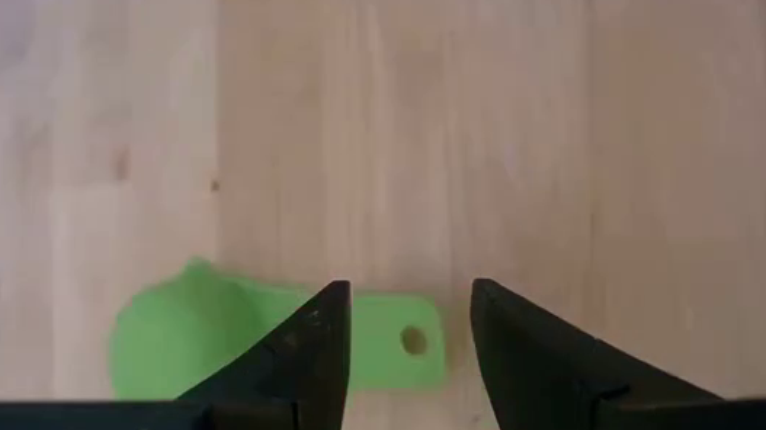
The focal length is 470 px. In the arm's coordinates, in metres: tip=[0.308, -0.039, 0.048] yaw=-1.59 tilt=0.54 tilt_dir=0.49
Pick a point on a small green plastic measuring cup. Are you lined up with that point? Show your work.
Small green plastic measuring cup: at (198, 349)
Going straight down, the gripper lands at: (445, 296)
Offset right in the picture ~ -0.091 m
Offset up in the picture ~ -0.020 m
Picture right, in the arm's axes = (cos(yaw), sin(yaw)) = (cos(-1.59), sin(-1.59)) = (-0.019, -1.000)
Picture up, in the arm's axes = (-sin(yaw), cos(yaw)) = (1.000, -0.019)
Move = offset right * picture right + offset up * picture up = -0.091 * (-0.019, -1.000) + (-0.020) * (1.000, -0.019) = (-0.018, 0.091) m
Goal = tip + move = (0.308, -0.039) + (-0.018, 0.091) = (0.290, 0.052) m
Length of the move = sqrt((-0.018)**2 + 0.091**2) = 0.093 m
Lined up (within 0.02 m)? 0.093 >= 0.02, so no
